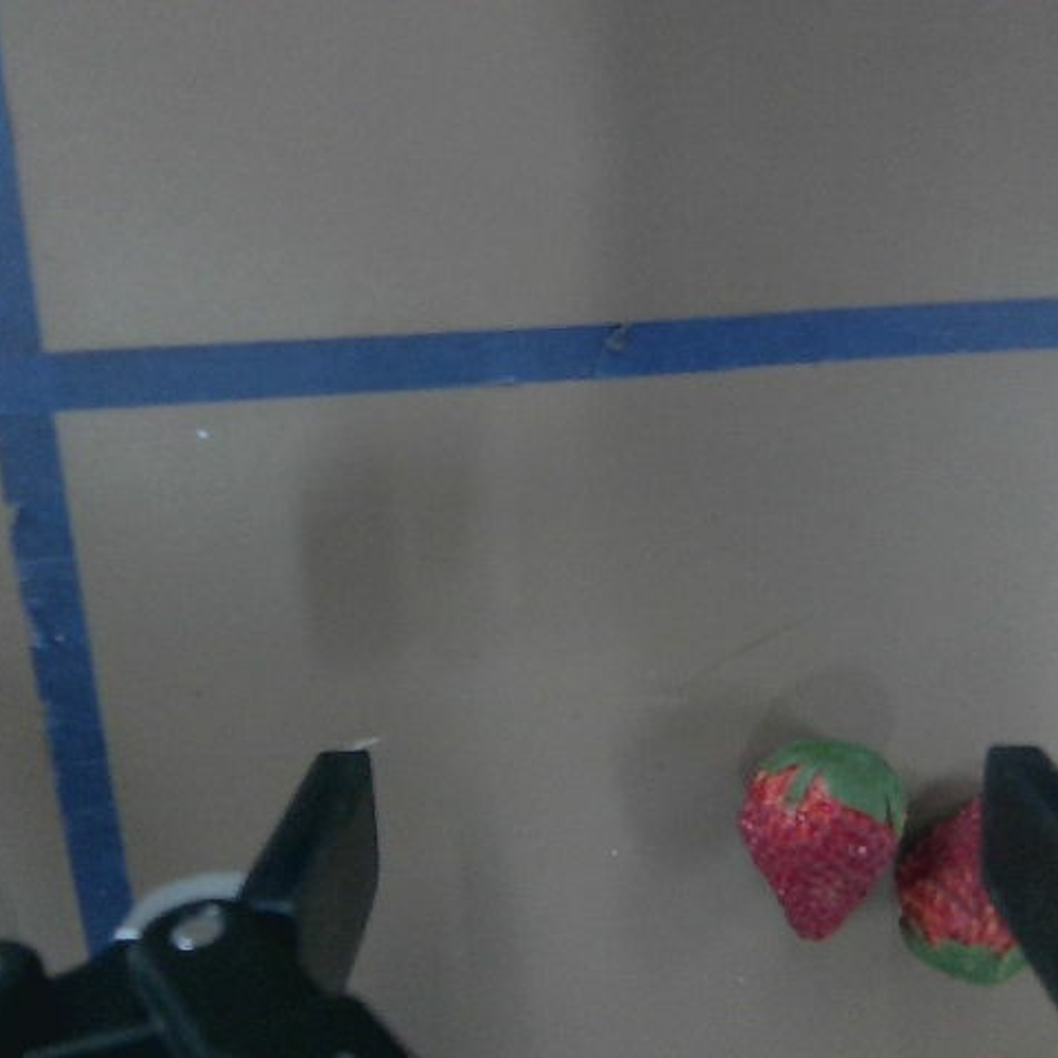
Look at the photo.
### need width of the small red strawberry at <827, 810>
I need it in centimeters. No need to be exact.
It's about 3 cm across.

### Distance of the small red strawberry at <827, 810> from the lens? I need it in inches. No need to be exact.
Around 8 in.

